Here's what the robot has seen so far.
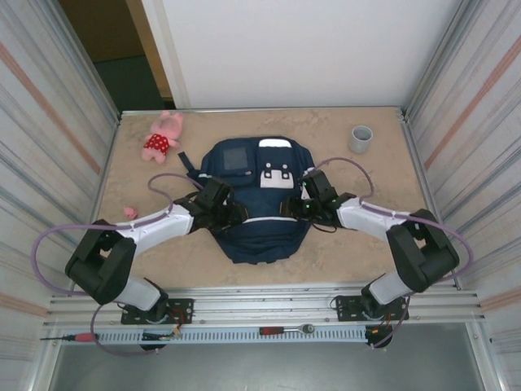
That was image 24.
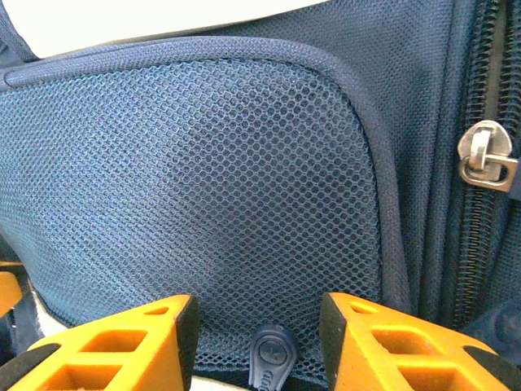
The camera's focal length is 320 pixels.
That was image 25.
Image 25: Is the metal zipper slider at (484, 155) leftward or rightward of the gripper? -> Confirmed: right.
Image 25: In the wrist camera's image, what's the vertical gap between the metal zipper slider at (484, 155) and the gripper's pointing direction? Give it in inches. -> Target offset 1.6 in up.
